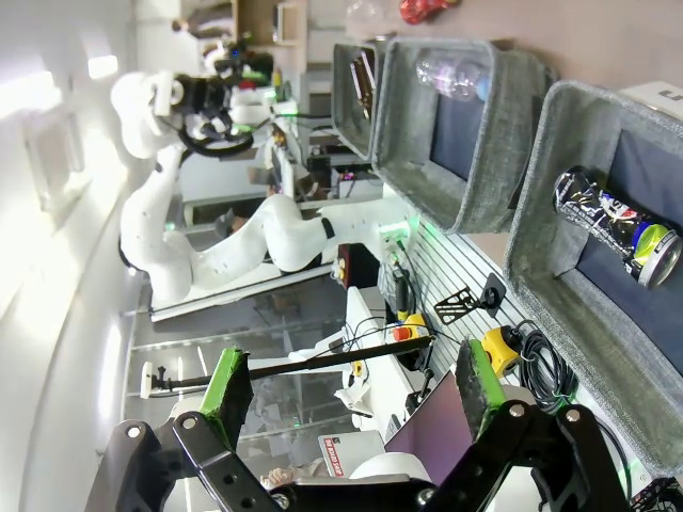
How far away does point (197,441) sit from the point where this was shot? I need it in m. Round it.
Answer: 0.1 metres
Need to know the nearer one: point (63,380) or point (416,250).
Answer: Point (416,250)
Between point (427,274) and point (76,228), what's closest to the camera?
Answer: Point (427,274)
